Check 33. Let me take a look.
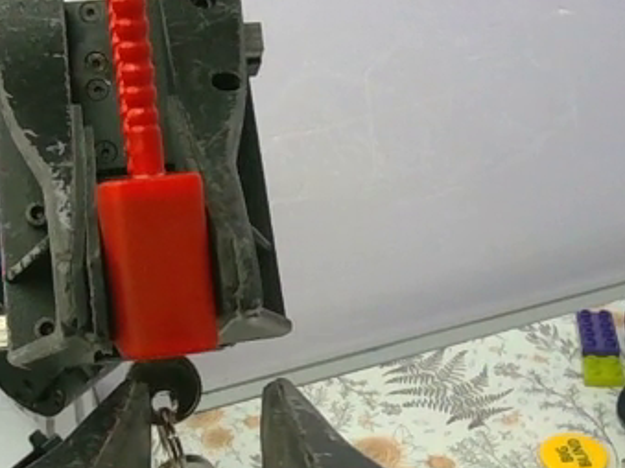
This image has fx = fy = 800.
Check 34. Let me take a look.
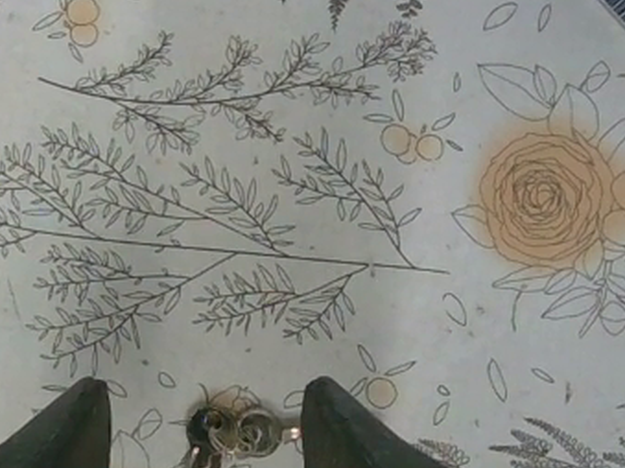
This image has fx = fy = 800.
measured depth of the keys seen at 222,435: 9.3 in.
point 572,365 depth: 9.8 in.
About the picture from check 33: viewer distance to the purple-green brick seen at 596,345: 30.0 in.
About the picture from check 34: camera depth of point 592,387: 9.8 in.
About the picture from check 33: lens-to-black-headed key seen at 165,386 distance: 5.6 in.
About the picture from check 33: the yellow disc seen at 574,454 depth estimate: 25.6 in.
